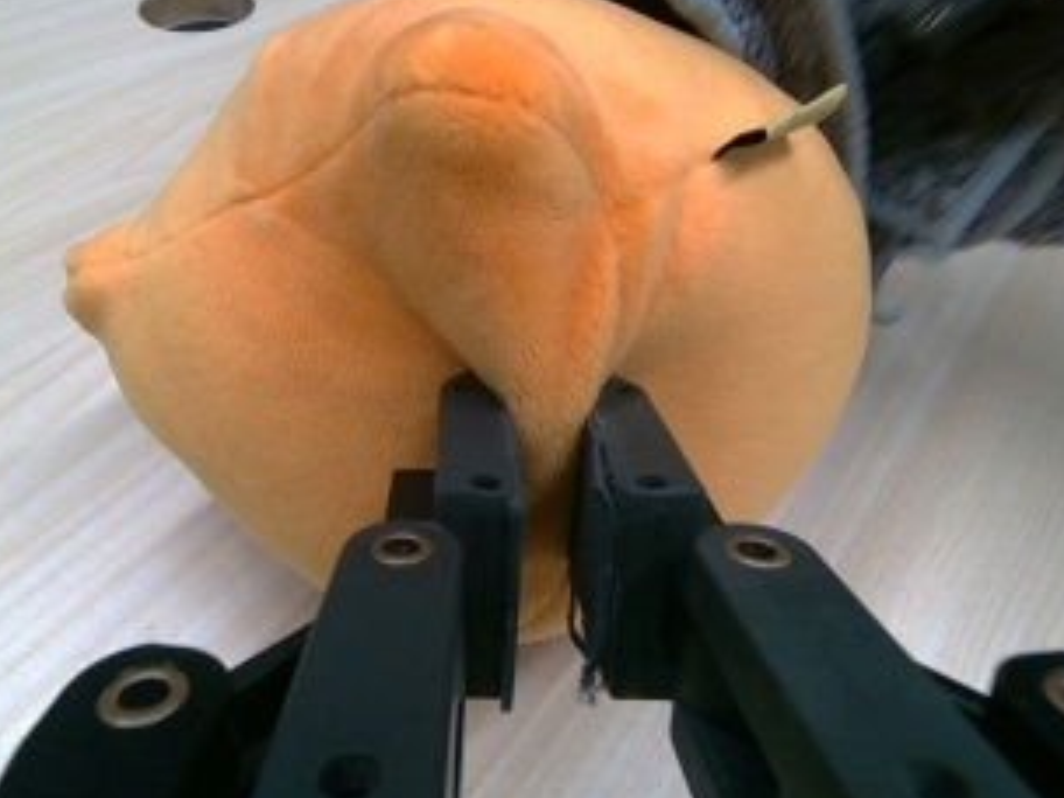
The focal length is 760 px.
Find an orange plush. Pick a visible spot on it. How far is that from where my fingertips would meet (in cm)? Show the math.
Where the fingertips would meet: pixel (537, 446), depth ≈ 11.4 cm
Orange plush: pixel (449, 208), depth ≈ 9.0 cm
Ahead = object depth - fingertip depth = 9.0 - 11.4 = -2.4 cm
Right of the fingertips ≈ -1.2 cm
Down from the fingertips ≈ -3.0 cm
Total distance = √(ahead² + right² + down²) = √((-2.4)² + (-1.2)² + (-3.0)²) = 4.0 cm
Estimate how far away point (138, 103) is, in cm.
28.0
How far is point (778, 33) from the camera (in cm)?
15.0
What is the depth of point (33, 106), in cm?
27.4
